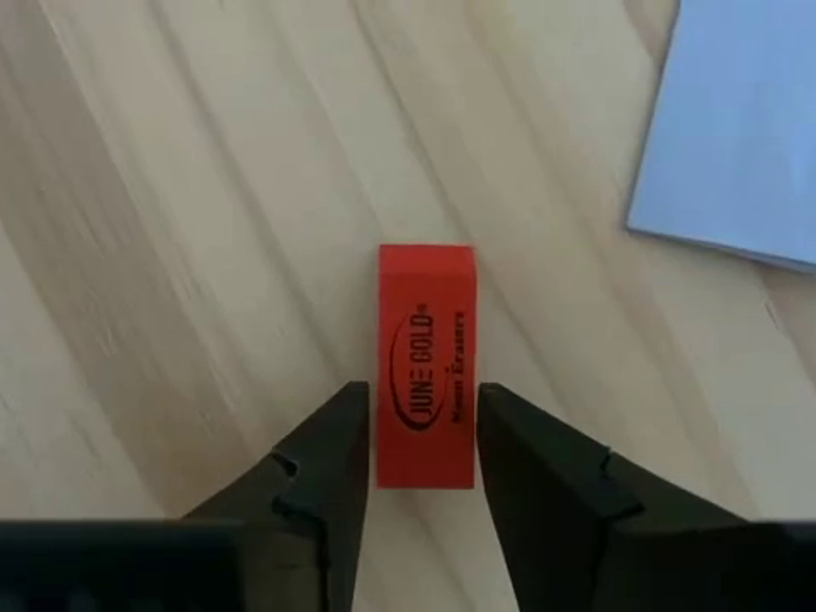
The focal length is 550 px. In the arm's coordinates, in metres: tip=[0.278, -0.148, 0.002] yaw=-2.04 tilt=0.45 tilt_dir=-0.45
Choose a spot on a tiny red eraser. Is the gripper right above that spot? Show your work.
Tiny red eraser: pixel (427, 340)
Where the gripper would land: (429, 403)
Gap right in the picture ≈ 0.000 m
Gap up in the picture ≈ 0.013 m
Picture right, in the arm's axes = (cos(yaw), sin(yaw)) = (cos(-2.04), sin(-2.04)) = (-0.452, -0.892)
Picture up, in the arm's axes = (-sin(yaw), cos(yaw)) = (0.892, -0.452)
Move = gap right × picture right + gap up × picture up = 0.000 × (-0.452, -0.892) + 0.013 × (0.892, -0.452) = (0.012, -0.006) m
New position = tip + move = (0.278, -0.148) + (0.012, -0.006) = (0.290, -0.154) m
Distance to move = √(0.012² + (-0.006)²) = 0.013 m
Lined up (within 0.02 m)? 0.013 < 0.02, so yes
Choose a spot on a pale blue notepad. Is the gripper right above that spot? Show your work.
Pale blue notepad: pixel (806, 136)
Where the gripper would land: (429, 403)
Gap right in the picture ≈ 0.089 m
Gap up in the picture ≈ 0.061 m
Picture right, in the arm's axes = (cos(yaw), sin(yaw)) = (cos(-2.04), sin(-2.04)) = (-0.452, -0.892)
Picture up, in the arm's axes = (-sin(yaw), cos(yaw)) = (0.892, -0.452)
Move = gap right × picture right + gap up × picture up = 0.089 × (-0.452, -0.892) + 0.061 × (0.892, -0.452) = (0.014, -0.107) m
New position = tip + move = (0.278, -0.148) + (0.014, -0.107) = (0.292, -0.255) m
Distance to move = √(0.014² + (-0.107)²) = 0.108 m
Lined up (within 0.02 m)? 0.108 ≥ 0.02, so no
